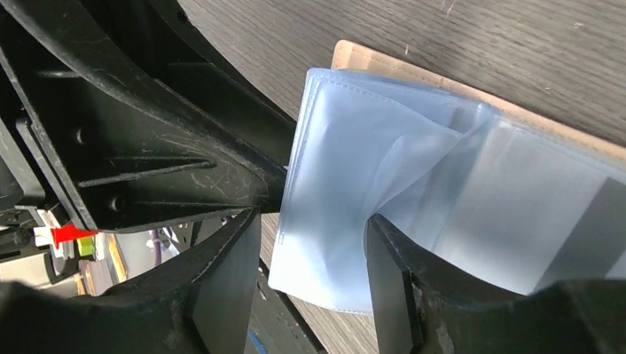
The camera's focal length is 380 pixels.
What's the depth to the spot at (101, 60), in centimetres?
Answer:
11.7 centimetres
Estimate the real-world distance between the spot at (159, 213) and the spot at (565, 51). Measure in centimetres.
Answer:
15.1 centimetres
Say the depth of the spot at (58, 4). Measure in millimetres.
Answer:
111 millimetres
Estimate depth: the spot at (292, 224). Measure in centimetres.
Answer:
14.2 centimetres
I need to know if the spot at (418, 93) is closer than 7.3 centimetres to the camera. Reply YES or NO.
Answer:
NO
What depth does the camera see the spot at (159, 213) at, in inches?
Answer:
6.0 inches
